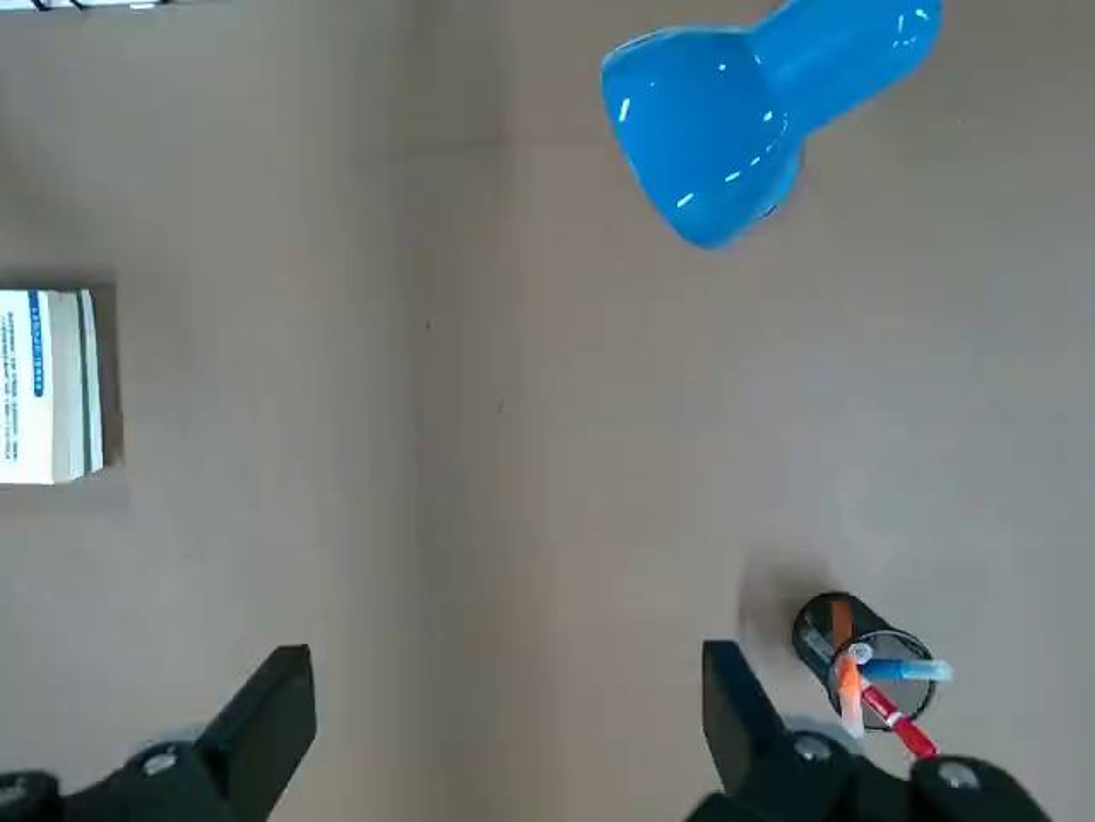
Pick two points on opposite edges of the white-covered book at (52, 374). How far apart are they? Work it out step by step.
Real span ≈ 16.7 cm
Edges: (52, 291), (52, 483)
Apparent span = 483 − 291 = 192 px
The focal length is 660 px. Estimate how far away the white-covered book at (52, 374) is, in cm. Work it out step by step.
Depth = focal length × real span / apparent span = 660 × 16.7 / 192 = 57.4 cm
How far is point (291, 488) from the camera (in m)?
0.625
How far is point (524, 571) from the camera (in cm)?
62.9
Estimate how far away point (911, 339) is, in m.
0.605
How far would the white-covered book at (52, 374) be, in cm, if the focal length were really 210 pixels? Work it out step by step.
Depth = focal length × real span / apparent span = 210 × 16.7 / 192 = 18.3 cm
